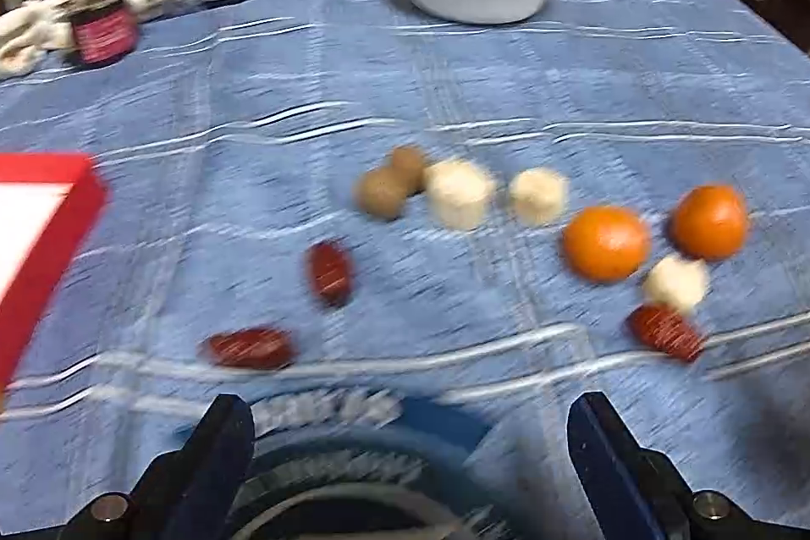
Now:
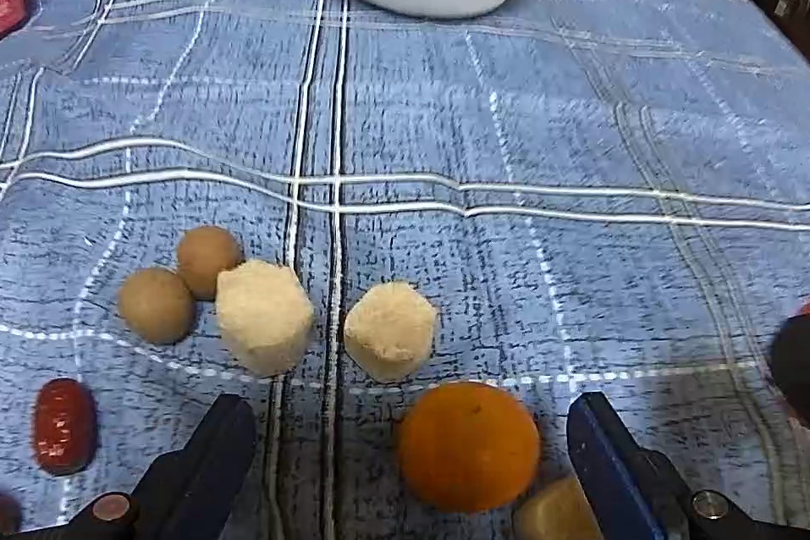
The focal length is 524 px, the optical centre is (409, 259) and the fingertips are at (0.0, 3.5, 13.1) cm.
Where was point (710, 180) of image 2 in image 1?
[710, 114]
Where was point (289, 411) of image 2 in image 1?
[488, 246]
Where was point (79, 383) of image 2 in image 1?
[335, 249]
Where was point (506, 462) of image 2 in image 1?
[633, 245]
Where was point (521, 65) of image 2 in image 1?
[562, 52]
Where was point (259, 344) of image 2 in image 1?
[465, 203]
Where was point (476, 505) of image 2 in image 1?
[619, 276]
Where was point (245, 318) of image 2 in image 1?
[453, 189]
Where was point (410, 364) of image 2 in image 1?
[555, 211]
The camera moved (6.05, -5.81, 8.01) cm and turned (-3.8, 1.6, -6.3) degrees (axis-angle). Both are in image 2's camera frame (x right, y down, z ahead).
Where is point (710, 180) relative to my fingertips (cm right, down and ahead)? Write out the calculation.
Match in image 1: (710, 114)
Lens distortion: too large to triangulate
Depth by eye: about 22.4 cm
Right of the camera: about 14.7 cm
Down from the camera: about -3.9 cm
From the fingertips = (right, down, depth) - fingertips = (14.7, -3.9, 22.4) - (0.0, 3.5, 13.1) = (14.7, -7.4, 9.3) cm
Is that point where the fingertips would close? no
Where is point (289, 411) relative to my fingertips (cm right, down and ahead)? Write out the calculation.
Match in image 1: (488, 246)
Lens distortion: small
With the camera's turn undone = (488, 246) rotated by (3.8, -1.6, 6.3) degrees = (476, 219)
Disparity in y = 219 - 411 = -192 px
Pixels from centre = 219 - 259 = -40 px
Depth = (focal length * move down - pixels from centre * move ahead) / disparity = (524 * (-5.81) - (-40) * 8.01) / (-192) = (-3044.44 - (-320.4)) / (-192) = -2724.04 / (-192) = 14.2 cm
Right of the camera: about -3.4 cm
Down from the camera: about 4.3 cm
From the fingertips = (right, down, depth) - fingertips = (-3.4, 4.3, 14.2) - (0.0, 3.5, 13.1) = (-3.4, 0.8, 1.1) cm
Is that point where the fingertips would close? maybe
